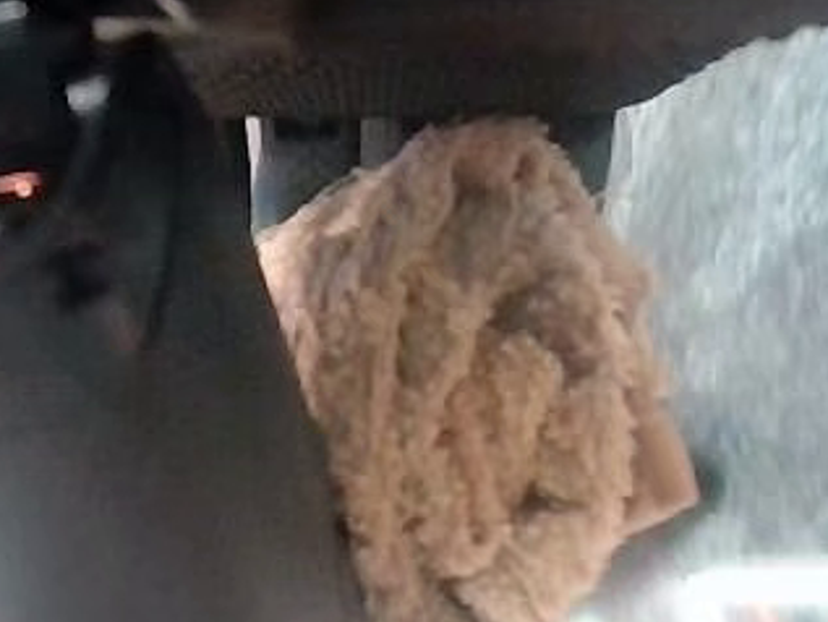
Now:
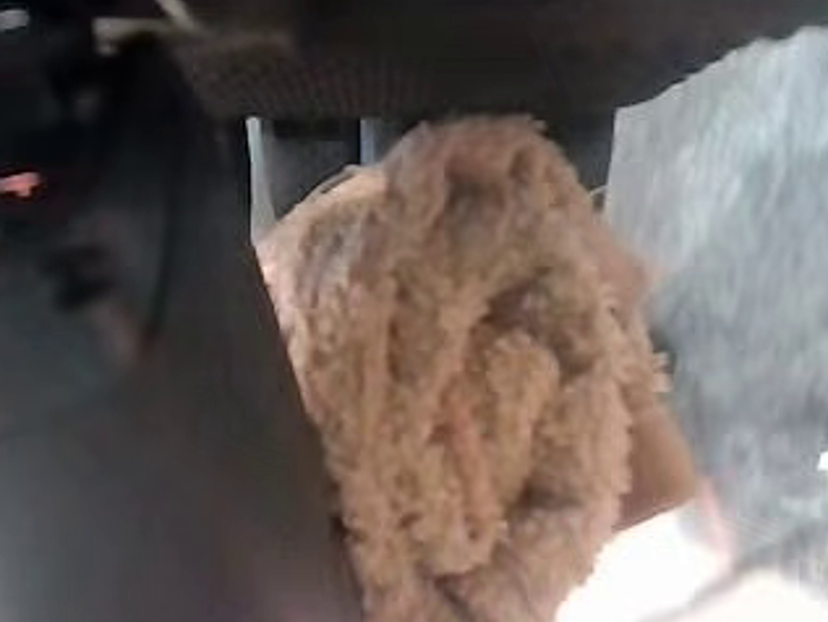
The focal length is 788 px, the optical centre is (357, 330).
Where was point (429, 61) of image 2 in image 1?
on the gripper
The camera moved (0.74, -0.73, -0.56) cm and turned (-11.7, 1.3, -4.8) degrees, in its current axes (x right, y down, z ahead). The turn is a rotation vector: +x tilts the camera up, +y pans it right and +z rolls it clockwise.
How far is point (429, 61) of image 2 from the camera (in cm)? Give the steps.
Same point in image 1: it moves with the camera, so can't triangulate
Depth ~ 6.5 cm
